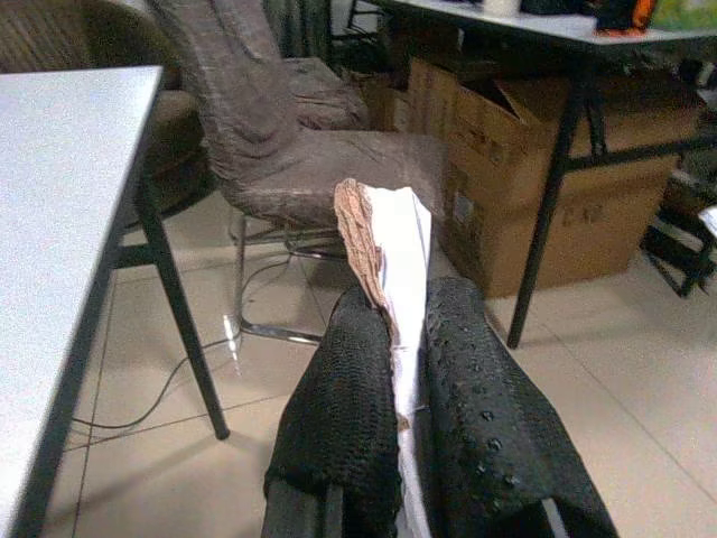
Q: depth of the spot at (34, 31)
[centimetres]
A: 132.8 cm
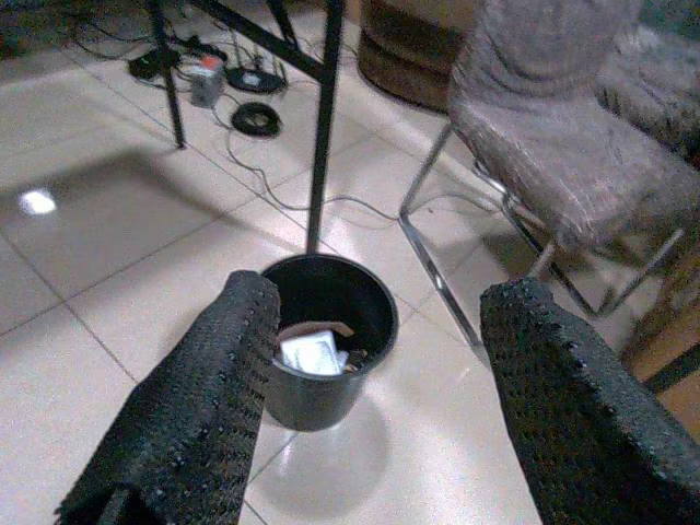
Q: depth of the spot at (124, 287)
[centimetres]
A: 93.3 cm
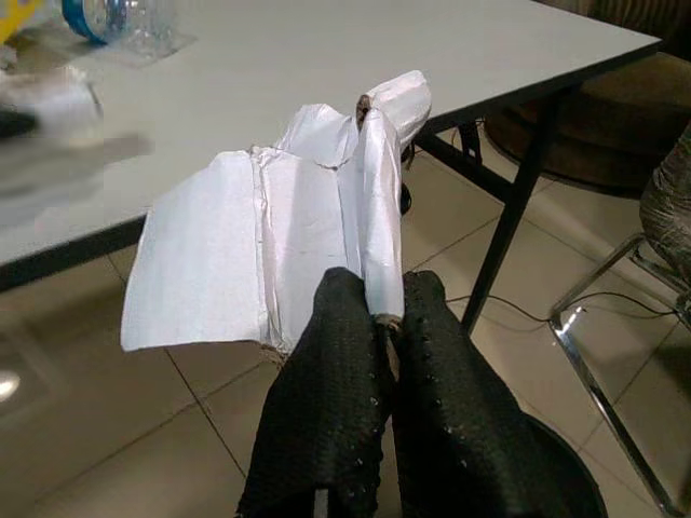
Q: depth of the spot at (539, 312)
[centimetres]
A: 104.6 cm
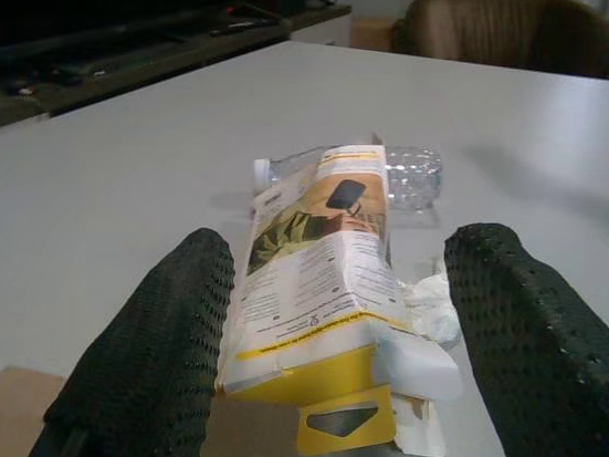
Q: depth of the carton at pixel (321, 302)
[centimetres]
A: 20.6 cm
